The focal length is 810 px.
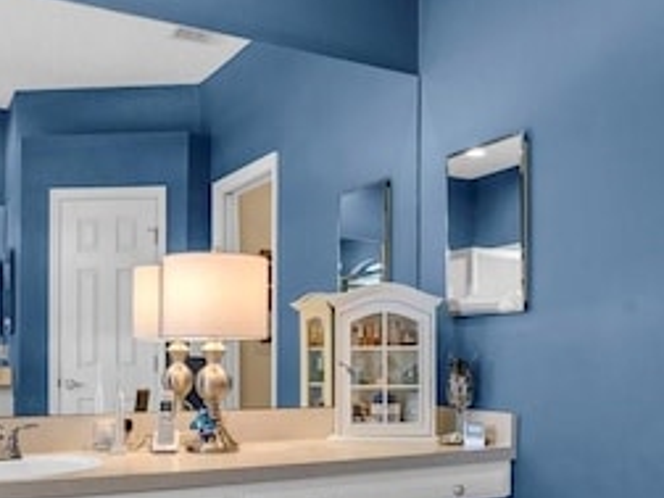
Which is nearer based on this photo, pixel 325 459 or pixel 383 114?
pixel 325 459

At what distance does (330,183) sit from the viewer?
2.96 meters

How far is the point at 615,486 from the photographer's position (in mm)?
2083

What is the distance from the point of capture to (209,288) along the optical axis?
2502mm

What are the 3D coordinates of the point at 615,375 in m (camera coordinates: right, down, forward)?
(0.77, 0.34, 2.13)

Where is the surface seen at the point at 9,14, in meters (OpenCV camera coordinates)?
(-0.89, -0.63, 2.48)

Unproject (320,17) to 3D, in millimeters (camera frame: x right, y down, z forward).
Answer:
(-29, -765, 2918)

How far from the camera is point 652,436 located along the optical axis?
1.99 meters

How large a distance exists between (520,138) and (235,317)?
103cm

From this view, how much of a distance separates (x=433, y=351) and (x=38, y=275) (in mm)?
1251

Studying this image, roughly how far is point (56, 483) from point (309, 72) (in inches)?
64.3

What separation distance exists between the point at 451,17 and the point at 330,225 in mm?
819

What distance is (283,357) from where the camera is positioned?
2721mm

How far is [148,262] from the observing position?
255 cm

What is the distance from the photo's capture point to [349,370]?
2.69 meters

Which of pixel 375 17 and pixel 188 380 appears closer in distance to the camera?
pixel 188 380

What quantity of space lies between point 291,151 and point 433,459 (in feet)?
3.84

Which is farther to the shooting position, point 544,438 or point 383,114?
point 383,114

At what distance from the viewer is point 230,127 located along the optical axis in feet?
8.99

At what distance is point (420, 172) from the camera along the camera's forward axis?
3.00 m

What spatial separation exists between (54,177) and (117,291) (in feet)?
1.22
